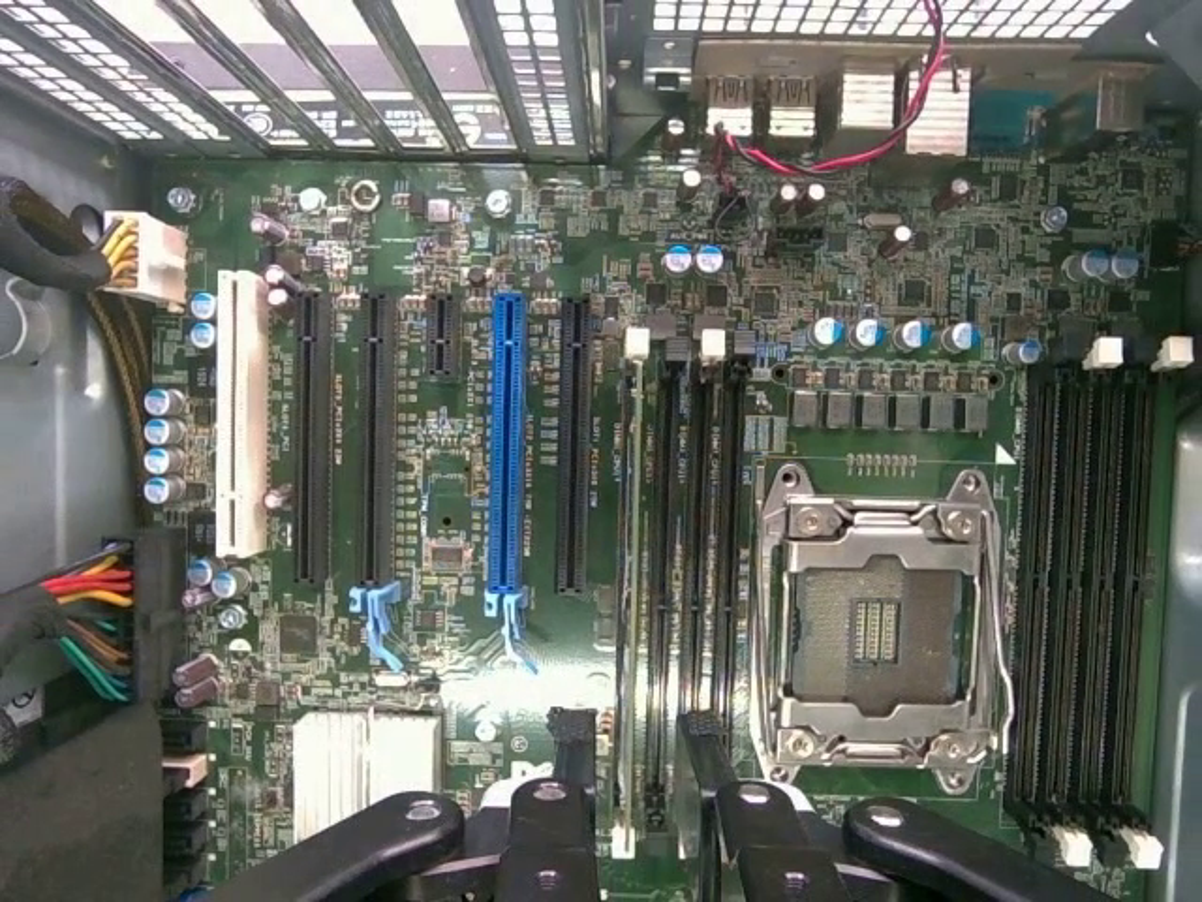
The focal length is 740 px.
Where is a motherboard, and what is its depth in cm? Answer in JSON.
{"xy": [477, 478], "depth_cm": 23.4}
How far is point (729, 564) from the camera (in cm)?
23.2
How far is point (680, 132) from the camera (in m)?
0.22
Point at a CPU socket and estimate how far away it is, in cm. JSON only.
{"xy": [878, 666], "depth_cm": 23.1}
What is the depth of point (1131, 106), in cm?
20.2
